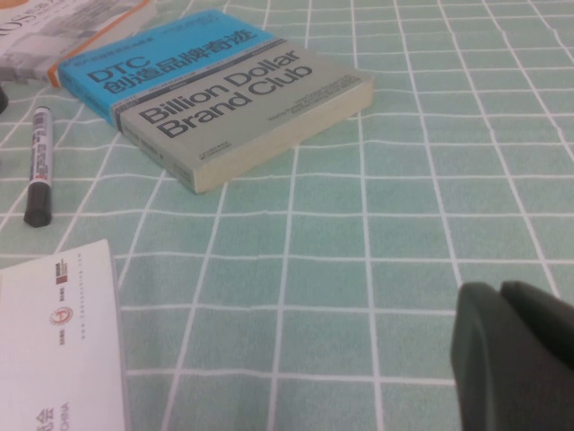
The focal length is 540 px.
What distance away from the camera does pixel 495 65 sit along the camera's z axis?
48.1cm

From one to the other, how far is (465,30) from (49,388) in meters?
0.490

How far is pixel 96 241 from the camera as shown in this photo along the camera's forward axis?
12.41 inches

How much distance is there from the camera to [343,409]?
0.785 ft

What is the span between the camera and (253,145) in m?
0.374

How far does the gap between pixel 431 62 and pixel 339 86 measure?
0.403 feet

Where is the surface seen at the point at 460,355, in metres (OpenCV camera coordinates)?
(0.036, 0.027, 0.110)

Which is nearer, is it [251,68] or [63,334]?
[63,334]

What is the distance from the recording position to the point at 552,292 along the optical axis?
0.281m

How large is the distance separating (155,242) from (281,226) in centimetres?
7.8

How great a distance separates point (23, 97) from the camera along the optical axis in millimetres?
493

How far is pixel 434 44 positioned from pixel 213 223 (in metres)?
0.313

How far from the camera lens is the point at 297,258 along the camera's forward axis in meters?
0.312

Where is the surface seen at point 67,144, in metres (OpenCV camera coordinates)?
(-0.166, -0.061, 0.428)

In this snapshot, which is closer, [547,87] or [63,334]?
[63,334]

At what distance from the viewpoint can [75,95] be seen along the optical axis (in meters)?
0.479

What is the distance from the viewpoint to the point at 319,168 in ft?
1.243

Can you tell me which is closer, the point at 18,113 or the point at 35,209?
the point at 35,209

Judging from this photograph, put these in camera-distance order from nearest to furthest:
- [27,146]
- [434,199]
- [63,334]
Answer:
1. [63,334]
2. [434,199]
3. [27,146]

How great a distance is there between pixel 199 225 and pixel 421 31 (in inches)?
13.49

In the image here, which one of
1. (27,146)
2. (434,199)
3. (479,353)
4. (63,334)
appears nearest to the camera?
(479,353)

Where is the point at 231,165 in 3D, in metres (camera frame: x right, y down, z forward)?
(-0.033, -0.038, 0.370)

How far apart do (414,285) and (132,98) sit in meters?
0.271
